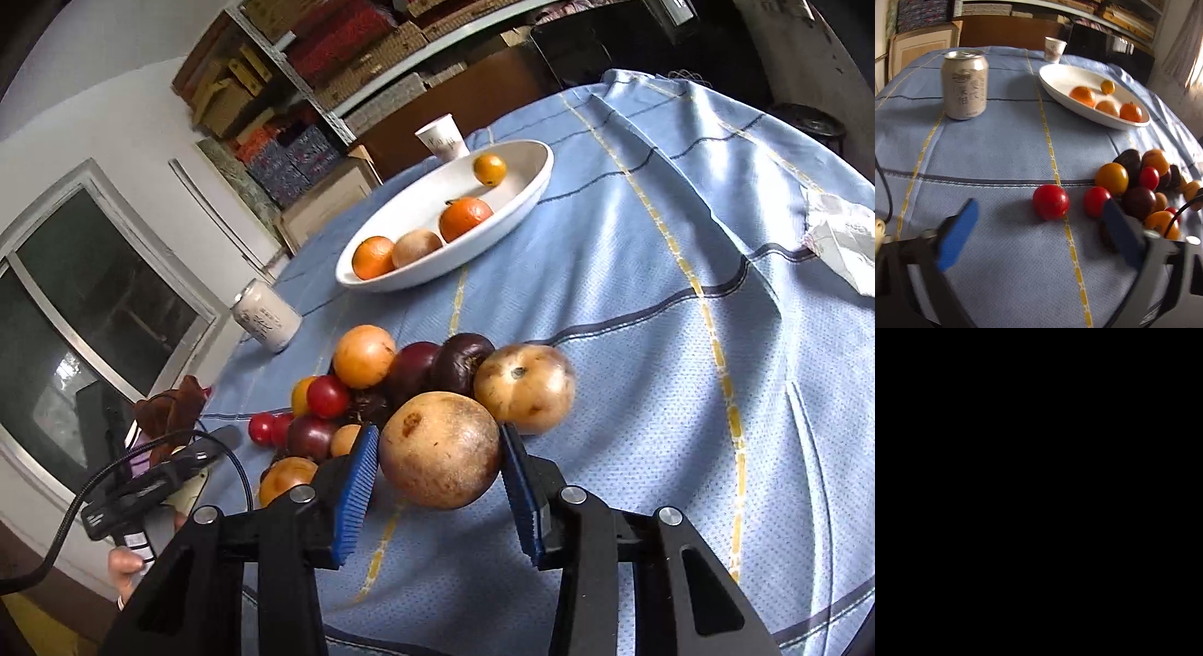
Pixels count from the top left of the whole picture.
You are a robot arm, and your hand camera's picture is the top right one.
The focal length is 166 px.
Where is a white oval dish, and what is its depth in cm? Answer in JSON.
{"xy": [1061, 80], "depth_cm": 35.5}
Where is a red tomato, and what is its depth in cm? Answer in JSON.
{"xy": [1051, 201], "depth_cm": 12.7}
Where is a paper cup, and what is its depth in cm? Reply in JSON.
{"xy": [1054, 48], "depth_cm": 45.9}
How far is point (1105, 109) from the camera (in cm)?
25.6
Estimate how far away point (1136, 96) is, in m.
0.454
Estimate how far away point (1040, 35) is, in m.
1.066
